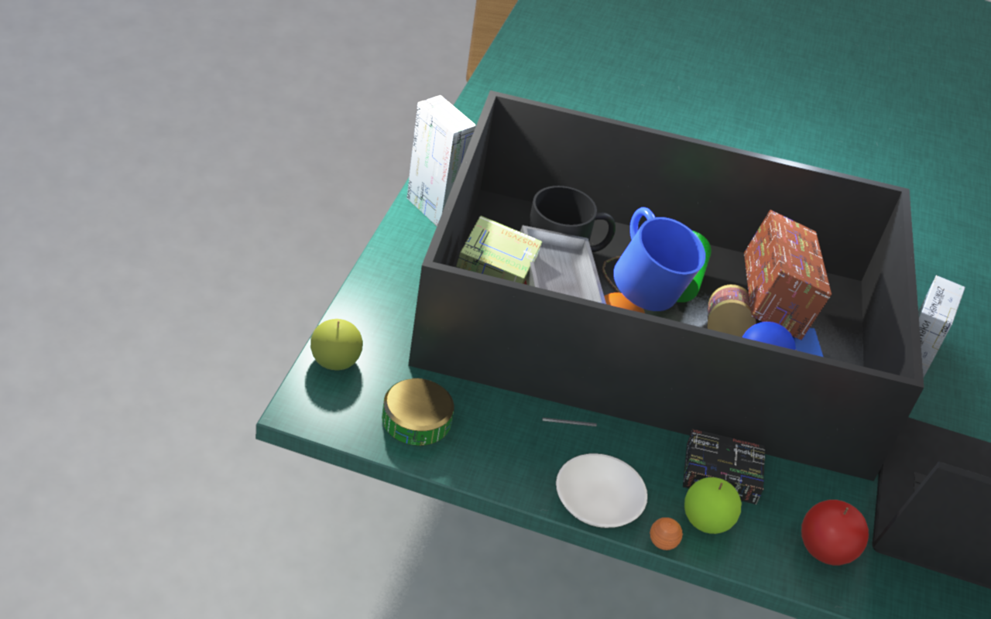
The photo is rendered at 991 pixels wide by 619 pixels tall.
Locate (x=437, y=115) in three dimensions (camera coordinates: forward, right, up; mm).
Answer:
(1727, -79, 265)

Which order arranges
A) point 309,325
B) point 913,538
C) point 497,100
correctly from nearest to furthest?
point 913,538
point 497,100
point 309,325

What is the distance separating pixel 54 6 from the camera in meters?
3.388

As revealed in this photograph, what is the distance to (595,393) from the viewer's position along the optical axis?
1.574 metres

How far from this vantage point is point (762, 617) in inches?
89.11

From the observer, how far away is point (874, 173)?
2.080m

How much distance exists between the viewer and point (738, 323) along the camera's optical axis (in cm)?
163.7

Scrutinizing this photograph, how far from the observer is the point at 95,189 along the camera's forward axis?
9.394 feet

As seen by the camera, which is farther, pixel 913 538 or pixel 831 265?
pixel 831 265

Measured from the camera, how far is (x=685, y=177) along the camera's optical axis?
1806 mm

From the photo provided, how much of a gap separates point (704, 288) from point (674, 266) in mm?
159

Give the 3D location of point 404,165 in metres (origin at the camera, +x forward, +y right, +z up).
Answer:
(3.093, -0.222, 0.353)

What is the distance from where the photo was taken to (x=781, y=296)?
1.561 m

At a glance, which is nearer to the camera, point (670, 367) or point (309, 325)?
point (670, 367)

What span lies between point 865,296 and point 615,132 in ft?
1.410

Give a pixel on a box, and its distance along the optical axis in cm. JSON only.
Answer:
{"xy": [498, 251], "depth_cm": 161.7}

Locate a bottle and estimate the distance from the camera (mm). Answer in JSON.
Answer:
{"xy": [730, 311], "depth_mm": 1635}

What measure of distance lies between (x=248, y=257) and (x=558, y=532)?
1.486 meters

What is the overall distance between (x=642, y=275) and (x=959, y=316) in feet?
1.827
